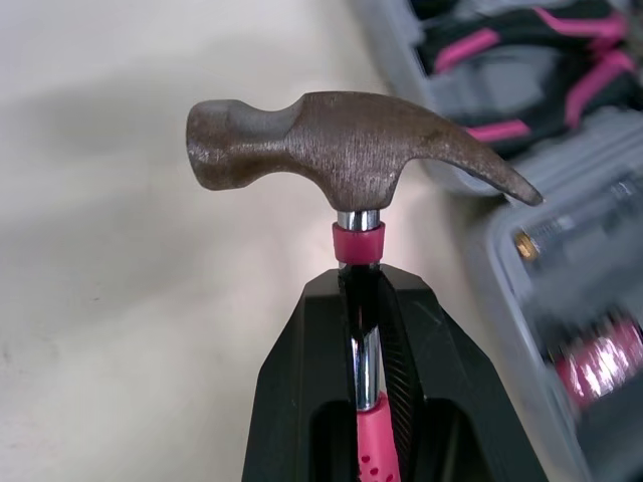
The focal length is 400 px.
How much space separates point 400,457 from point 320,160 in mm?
59

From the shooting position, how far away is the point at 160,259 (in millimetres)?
136

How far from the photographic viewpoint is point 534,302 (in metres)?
0.163

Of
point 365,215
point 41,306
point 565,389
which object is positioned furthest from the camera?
point 565,389

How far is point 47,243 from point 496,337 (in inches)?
6.66

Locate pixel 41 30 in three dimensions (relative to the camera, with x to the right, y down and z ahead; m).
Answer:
(-0.094, -0.071, 0.129)

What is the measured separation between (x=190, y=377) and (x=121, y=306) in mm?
34

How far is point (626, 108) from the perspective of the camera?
0.172 m

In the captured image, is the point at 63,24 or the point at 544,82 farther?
the point at 544,82

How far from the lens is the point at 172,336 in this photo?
0.136m

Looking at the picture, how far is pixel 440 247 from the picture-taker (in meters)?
0.163

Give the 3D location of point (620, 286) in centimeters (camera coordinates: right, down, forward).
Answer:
(13.2, 2.0, 17.5)

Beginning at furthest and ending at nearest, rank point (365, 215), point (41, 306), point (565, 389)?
point (565, 389) → point (41, 306) → point (365, 215)

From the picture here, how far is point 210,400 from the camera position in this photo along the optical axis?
0.138 m

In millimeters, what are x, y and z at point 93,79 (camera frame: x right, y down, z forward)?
(-79, -56, 132)

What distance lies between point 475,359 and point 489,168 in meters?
0.041

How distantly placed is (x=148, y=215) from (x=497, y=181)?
0.362ft

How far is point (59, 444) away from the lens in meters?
0.125

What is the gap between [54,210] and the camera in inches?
5.01

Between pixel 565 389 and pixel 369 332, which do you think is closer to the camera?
pixel 369 332

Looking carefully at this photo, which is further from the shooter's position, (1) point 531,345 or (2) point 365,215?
(1) point 531,345

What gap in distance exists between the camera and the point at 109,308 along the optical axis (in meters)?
0.131

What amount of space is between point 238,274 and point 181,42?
86 millimetres
